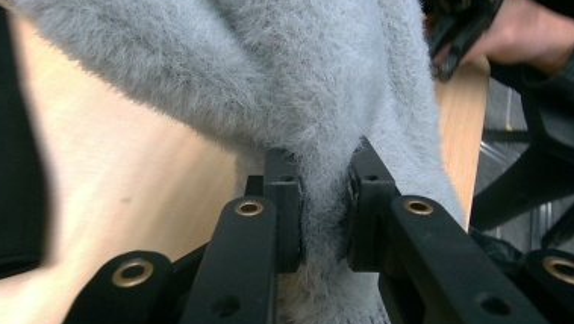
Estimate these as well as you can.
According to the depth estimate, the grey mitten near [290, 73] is 0.089 m from the camera.
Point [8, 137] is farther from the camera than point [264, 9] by 0.096 m.
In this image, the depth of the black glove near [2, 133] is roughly 0.183 m.
